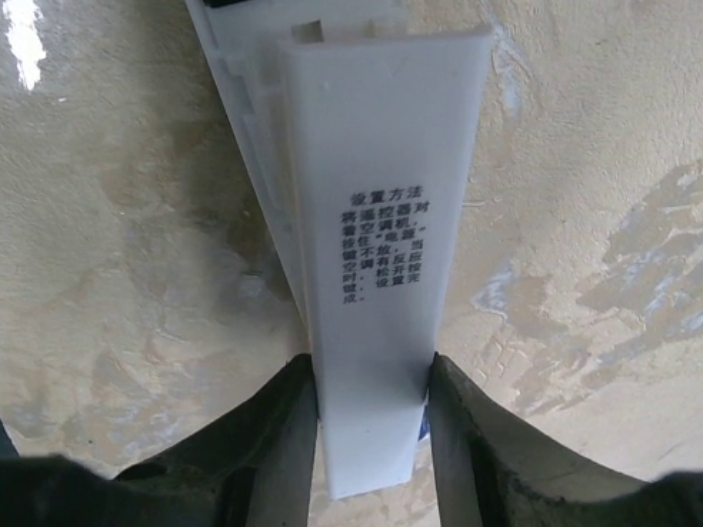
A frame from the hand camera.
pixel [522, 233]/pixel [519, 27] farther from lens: Pixel [522, 233].
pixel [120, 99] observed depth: 10.4 centimeters.
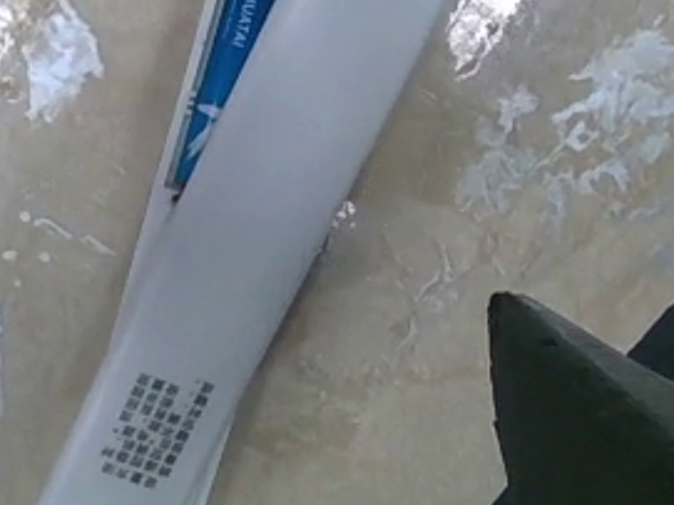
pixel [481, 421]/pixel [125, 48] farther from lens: Pixel [481, 421].
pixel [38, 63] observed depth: 19.6 centimeters.
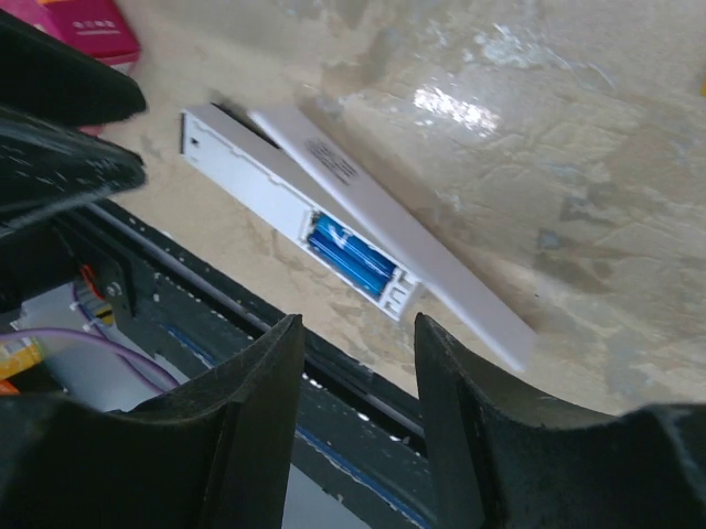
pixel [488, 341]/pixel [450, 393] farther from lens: Pixel [488, 341].
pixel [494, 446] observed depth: 6.1 centimeters.
